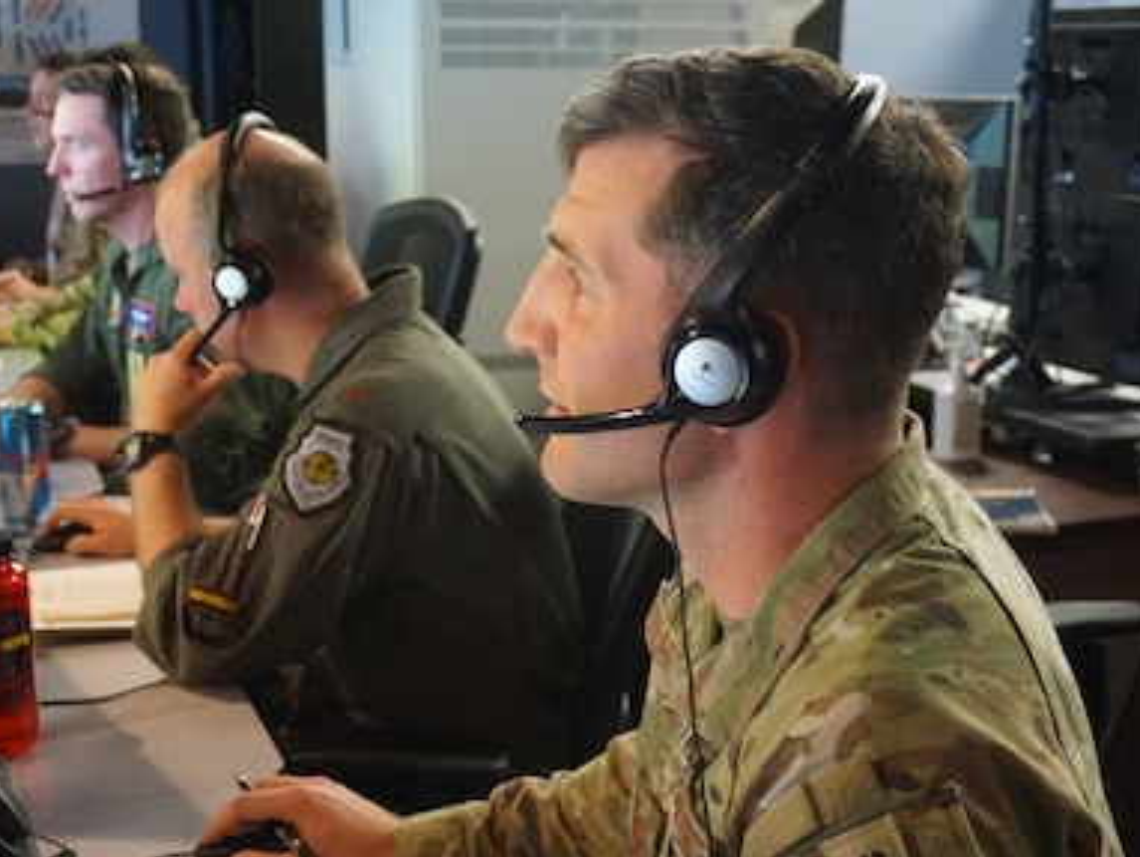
Between the spot at pixel [604, 329] and the energy drink can near [22, 464], the one that lies farther from the camera is the energy drink can near [22, 464].
Ranking the paper document near [85, 595] and the spot at pixel [631, 97] by depth, the farther comes out as the paper document near [85, 595].
The distance from the camera to the spot at pixel [323, 541] is 7.2 feet.
Measured in 3D, the distance from the paper document near [85, 595] to the energy drink can near [22, 464] is 0.8 feet.
The spot at pixel [431, 413] appears at a camera distance of 7.5 feet.
Straight-line distance, the spot at pixel [323, 541] to the spot at pixel [431, 413]: 0.5 feet.
The distance of the spot at pixel [631, 97] from the spot at pixel [604, 329] is about 0.5 feet.
